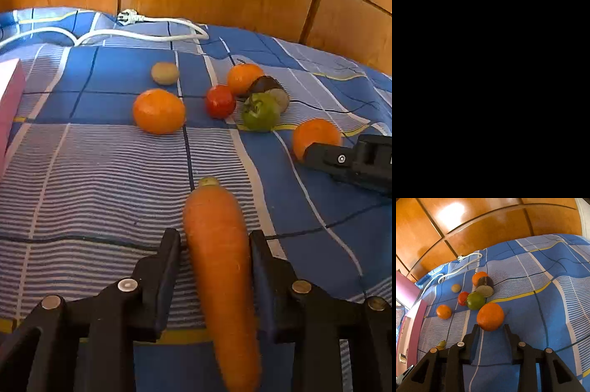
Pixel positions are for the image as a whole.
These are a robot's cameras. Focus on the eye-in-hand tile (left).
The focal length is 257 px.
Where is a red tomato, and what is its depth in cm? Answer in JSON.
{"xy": [220, 101], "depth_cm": 20.9}
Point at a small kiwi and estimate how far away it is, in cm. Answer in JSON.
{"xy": [165, 73], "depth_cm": 24.1}
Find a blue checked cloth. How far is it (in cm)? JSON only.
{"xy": [88, 180], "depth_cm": 14.3}
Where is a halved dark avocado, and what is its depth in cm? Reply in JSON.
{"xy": [270, 90], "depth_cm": 21.8}
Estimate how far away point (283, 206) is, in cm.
15.9
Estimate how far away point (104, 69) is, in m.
0.245
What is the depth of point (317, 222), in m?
0.151
